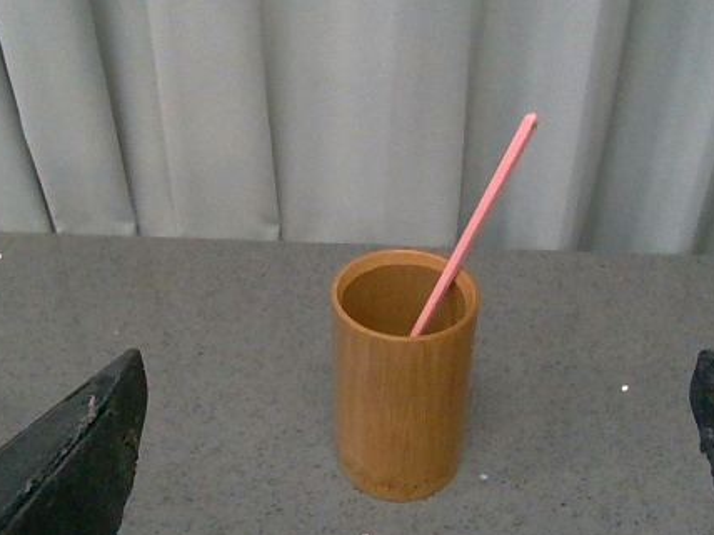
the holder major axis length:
15 cm.
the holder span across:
7 cm.
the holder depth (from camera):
34 cm.
